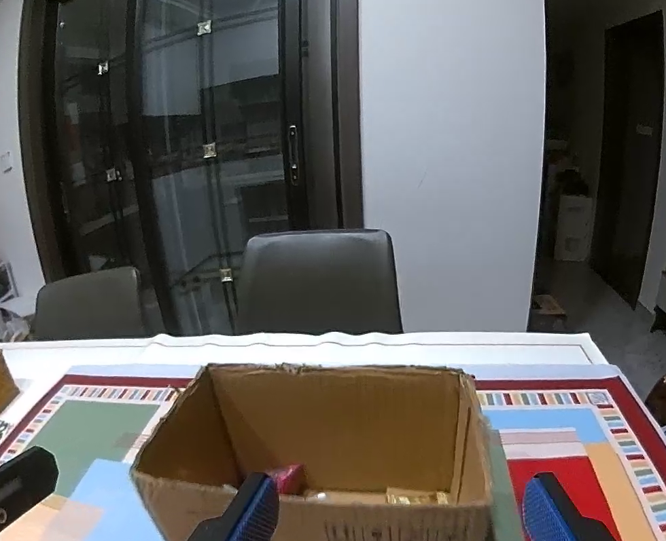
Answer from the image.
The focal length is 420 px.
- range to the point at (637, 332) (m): 1.99
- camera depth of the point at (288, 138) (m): 1.45
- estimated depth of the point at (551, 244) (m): 3.17
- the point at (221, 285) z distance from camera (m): 1.74
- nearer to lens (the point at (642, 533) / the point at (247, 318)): point at (642, 533)
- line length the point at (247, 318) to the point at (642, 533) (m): 0.91
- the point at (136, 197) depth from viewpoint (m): 1.64
